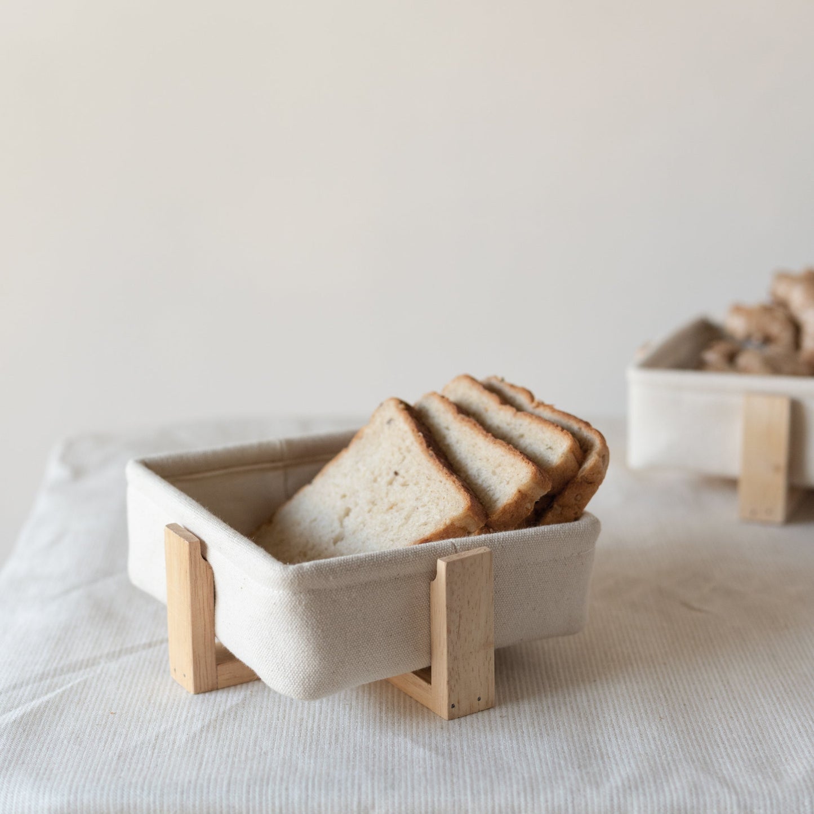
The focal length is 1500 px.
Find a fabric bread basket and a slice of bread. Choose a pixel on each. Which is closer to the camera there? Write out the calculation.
Fabric bread basket: at (334, 592), depth ≈ 73.6 cm
Slice of bread: at (374, 497), depth ≈ 85.9 cm
Comparison: 73.6 < 85.9
Closer: fabric bread basket
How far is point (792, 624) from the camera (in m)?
0.91
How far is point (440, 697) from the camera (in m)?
0.78
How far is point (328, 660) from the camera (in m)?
0.74
